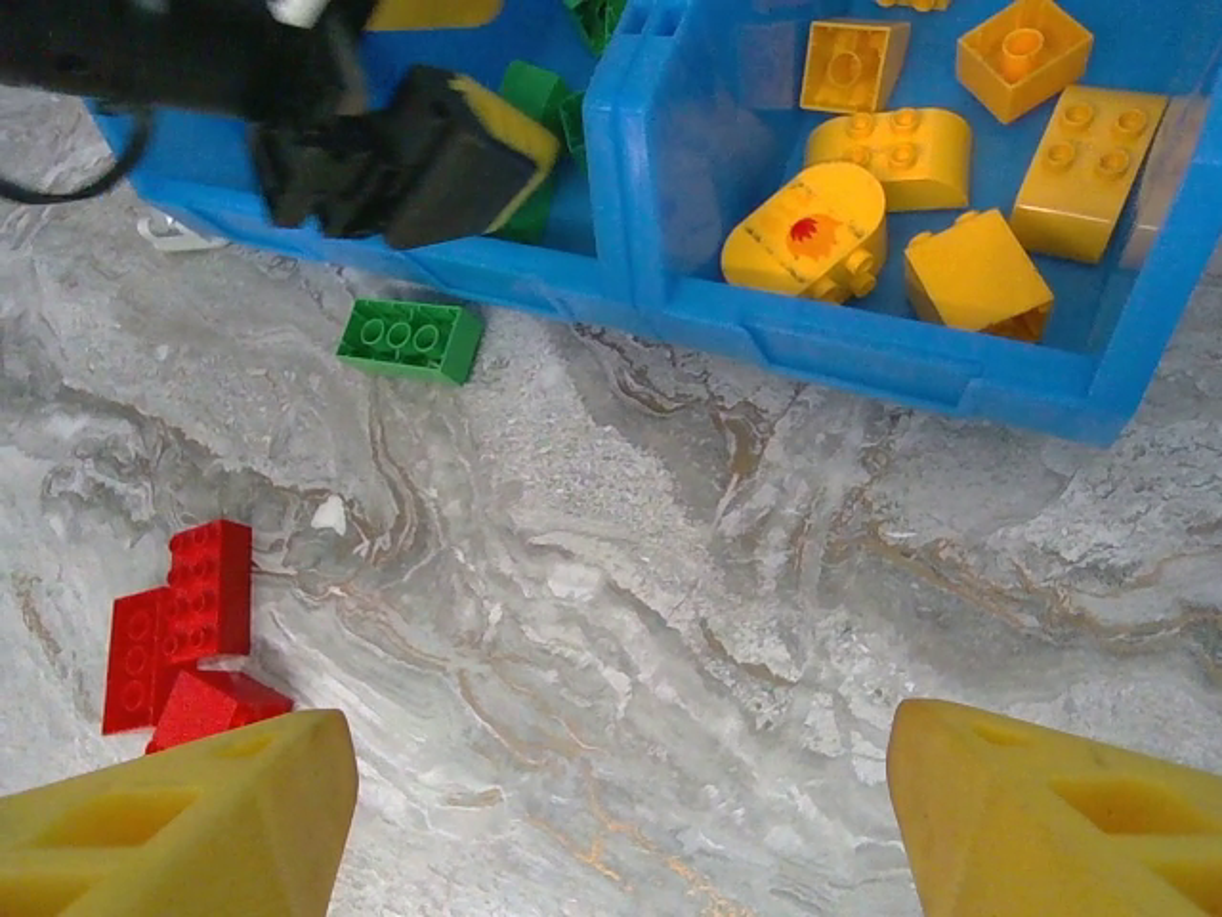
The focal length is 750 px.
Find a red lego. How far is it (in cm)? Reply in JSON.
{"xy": [210, 554], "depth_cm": 35.2}
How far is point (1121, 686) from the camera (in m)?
0.224
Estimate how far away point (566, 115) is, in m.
0.337
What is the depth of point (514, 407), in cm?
33.5
